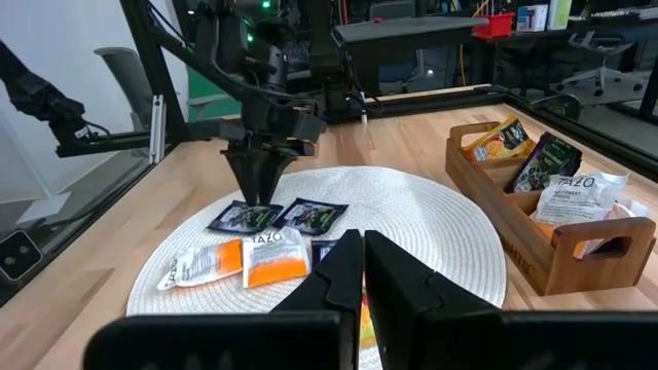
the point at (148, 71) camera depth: 26.2 inches
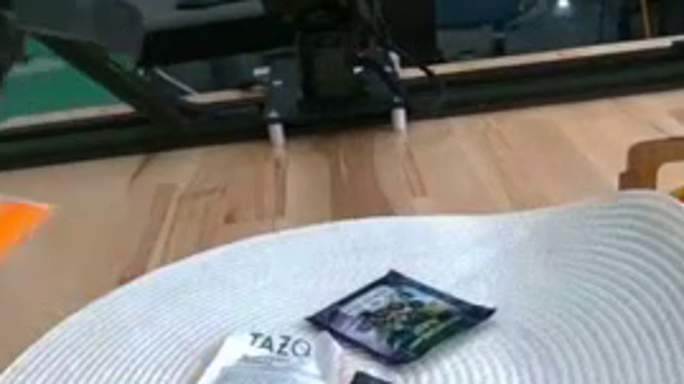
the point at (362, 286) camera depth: 18.4 inches
